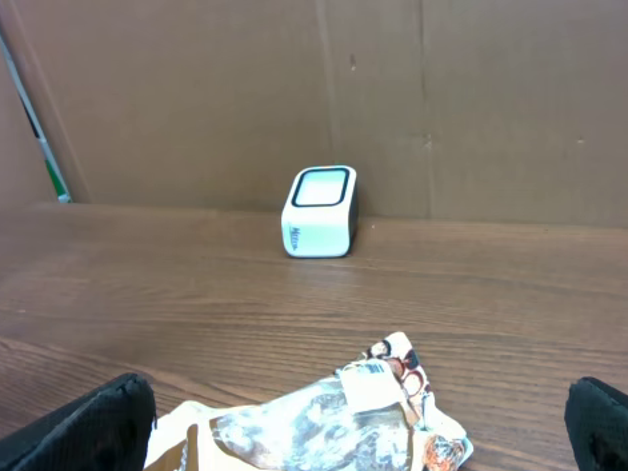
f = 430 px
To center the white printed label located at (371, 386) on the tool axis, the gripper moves 0.2 inches to the right and 6.0 inches down.
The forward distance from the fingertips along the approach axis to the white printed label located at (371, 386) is 6.5 inches.
